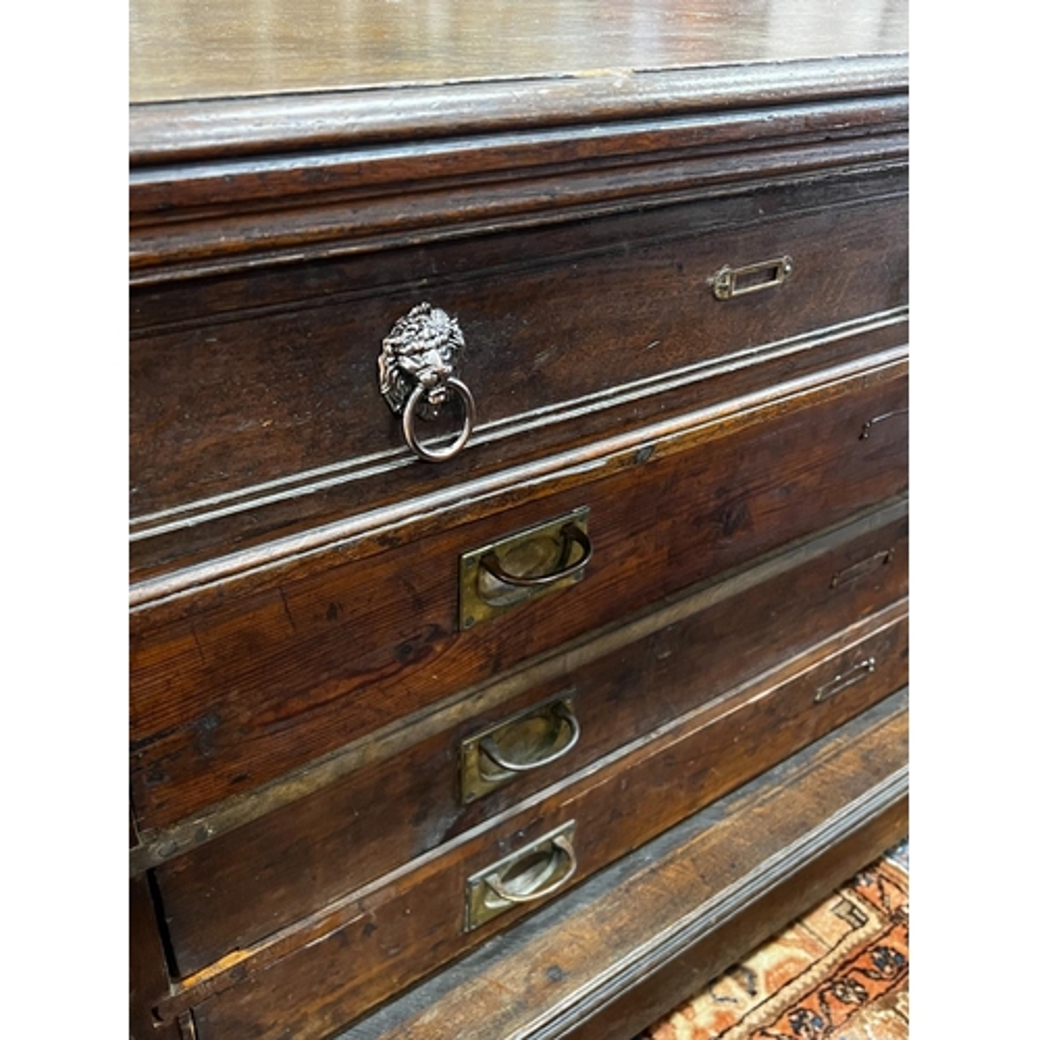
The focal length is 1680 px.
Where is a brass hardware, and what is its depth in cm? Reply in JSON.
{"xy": [425, 377], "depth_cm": 103.8}
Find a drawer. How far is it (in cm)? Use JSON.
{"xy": [406, 593], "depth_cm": 113.9}
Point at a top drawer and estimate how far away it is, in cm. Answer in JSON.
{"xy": [525, 354], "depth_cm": 110.7}
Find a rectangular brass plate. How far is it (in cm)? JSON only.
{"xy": [504, 548], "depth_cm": 117.5}
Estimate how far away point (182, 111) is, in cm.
91.6
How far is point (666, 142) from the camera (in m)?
1.07
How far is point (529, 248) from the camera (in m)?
1.07
